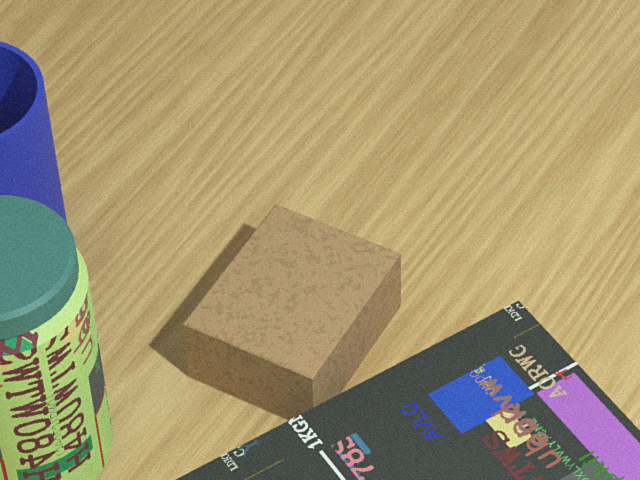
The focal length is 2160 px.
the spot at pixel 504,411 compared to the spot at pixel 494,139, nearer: spot at pixel 504,411
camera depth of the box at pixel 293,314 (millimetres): 964
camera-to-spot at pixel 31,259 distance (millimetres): 865
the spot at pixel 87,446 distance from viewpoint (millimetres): 927
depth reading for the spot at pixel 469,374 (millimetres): 957
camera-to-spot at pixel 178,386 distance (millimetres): 988
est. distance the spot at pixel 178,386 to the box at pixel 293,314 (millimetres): 67
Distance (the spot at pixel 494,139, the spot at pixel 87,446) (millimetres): 284
